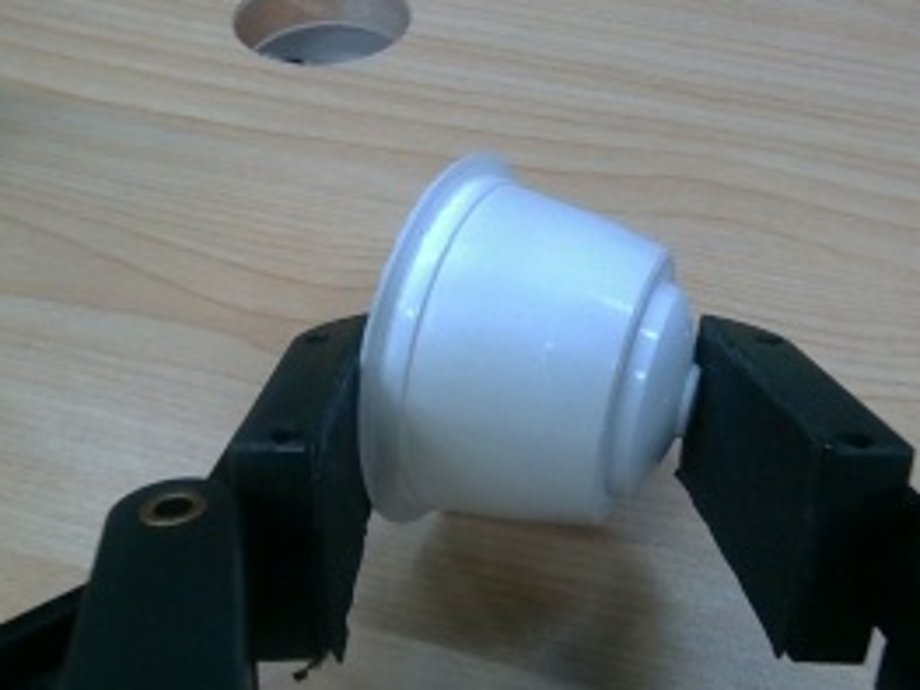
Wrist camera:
| gripper opening for the small white plastic capsule (cm) | 3.9 |
